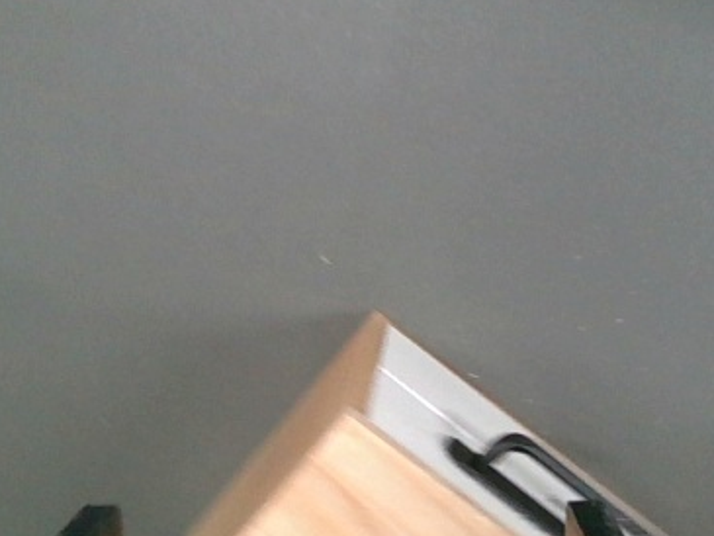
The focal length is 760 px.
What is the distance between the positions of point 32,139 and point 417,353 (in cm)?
33.6

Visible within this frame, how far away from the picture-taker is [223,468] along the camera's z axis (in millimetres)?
630

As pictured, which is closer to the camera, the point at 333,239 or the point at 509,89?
the point at 509,89

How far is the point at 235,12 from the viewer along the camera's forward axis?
0.557 m

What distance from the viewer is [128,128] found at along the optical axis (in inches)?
22.88

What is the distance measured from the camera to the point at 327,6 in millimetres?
549

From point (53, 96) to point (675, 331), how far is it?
1.660 feet

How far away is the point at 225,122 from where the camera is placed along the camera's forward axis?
0.573 meters

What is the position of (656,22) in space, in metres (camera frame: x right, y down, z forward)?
(0.214, -0.176, 0.529)

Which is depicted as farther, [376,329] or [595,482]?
[595,482]

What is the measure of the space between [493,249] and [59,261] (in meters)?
0.340

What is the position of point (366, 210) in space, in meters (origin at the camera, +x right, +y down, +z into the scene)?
(0.008, -0.044, 0.576)

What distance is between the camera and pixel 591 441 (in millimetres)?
594

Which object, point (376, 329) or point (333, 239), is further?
point (333, 239)

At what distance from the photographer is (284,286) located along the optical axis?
59.4cm

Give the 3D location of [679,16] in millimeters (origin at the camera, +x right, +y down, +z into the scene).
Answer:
(230, -179, 527)

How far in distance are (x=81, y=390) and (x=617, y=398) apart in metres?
0.431

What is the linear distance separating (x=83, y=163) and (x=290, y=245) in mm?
171

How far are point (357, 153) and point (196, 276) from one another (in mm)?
159

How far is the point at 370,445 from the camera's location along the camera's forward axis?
0.384 metres

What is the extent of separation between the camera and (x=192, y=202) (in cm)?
58.8
